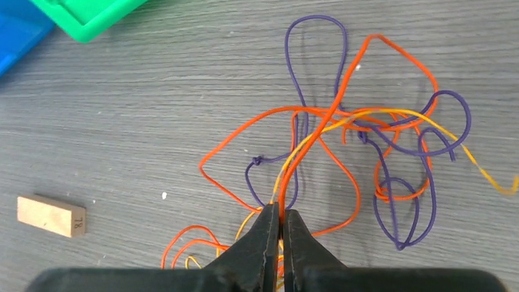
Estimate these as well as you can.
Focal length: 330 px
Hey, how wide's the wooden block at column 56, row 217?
0.028m

